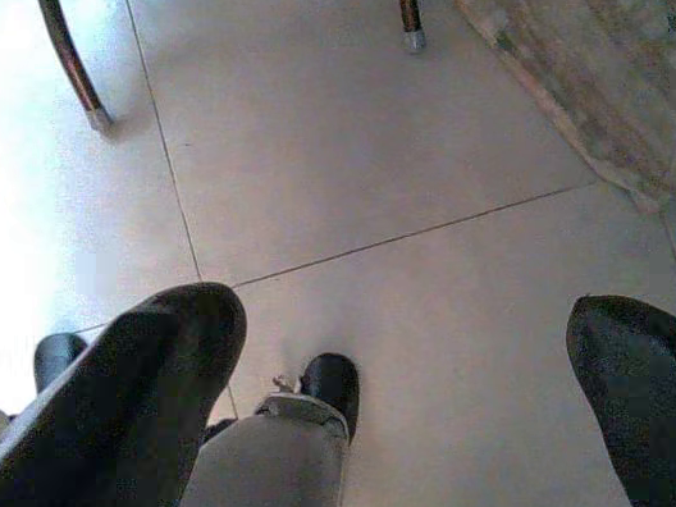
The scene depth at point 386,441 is sixty-two centimetres.
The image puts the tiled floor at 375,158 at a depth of sixty-five centimetres.
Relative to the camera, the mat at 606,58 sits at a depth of sixty-six centimetres.
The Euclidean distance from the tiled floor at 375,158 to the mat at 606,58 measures thirty-three centimetres.
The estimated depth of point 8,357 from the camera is sixty-three centimetres.
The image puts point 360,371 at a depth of sixty-three centimetres.
